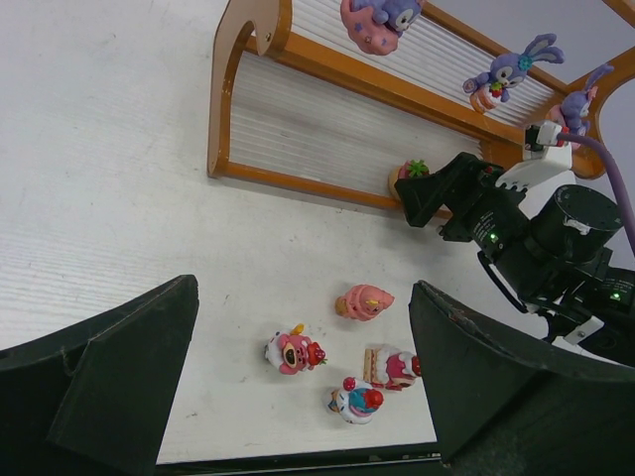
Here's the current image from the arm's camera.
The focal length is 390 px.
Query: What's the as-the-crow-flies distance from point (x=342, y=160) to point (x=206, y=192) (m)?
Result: ~0.190 metres
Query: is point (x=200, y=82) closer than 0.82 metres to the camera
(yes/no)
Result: yes
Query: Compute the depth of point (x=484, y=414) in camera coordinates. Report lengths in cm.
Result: ~8.3 centimetres
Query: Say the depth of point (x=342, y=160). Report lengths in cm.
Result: ~50.4 centimetres
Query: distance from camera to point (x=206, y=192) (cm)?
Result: ~39.5 centimetres
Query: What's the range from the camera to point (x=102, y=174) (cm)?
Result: ~34.9 centimetres
